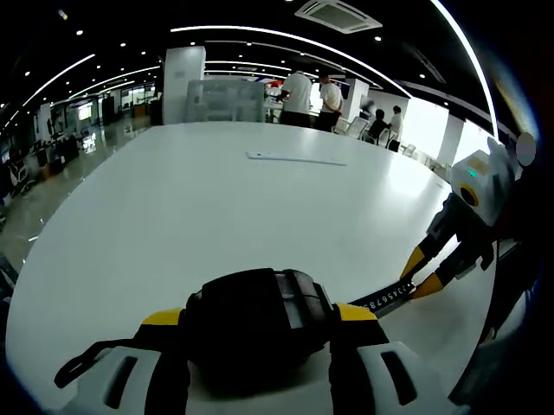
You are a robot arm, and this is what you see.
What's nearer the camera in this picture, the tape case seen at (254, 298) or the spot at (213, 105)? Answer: The closer one is the tape case seen at (254, 298).
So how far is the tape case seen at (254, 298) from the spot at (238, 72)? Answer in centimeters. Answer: The distance is about 714.9 cm.
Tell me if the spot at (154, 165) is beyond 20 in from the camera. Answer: no
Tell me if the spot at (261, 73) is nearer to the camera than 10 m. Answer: yes
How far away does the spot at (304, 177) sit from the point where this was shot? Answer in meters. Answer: The depth is 0.365 m.
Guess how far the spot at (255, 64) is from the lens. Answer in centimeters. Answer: I'd estimate 459.7 cm.
